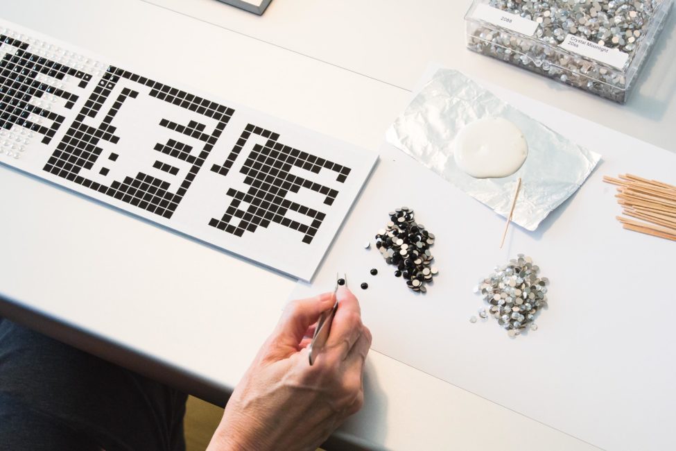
Input: I'm wondering how far the metal tweezers at [324, 327] is from the silver foil wrapper at [469, 106].
(a) 38.5 cm (b) 17.8 cm (c) 26.2 cm (d) 56.6 cm
Output: c
Input: What's the distance to the metal tweezers from the camera position?
(a) 77.5 cm (b) 129.4 cm
Output: a
Input: Let me know the depth of the white glue blob.
(a) 159.3 cm (b) 285.0 cm (c) 89.1 cm
Output: c
Input: Tell me how far into the scene the wooden stick at [511, 211] sits, measured from the camera.
(a) 47.1 cm (b) 86.4 cm
Output: b
Input: camera to the spot at [419, 292] distance pls
(a) 85.1 cm (b) 370.8 cm (c) 227.0 cm (d) 139.0 cm
Output: a
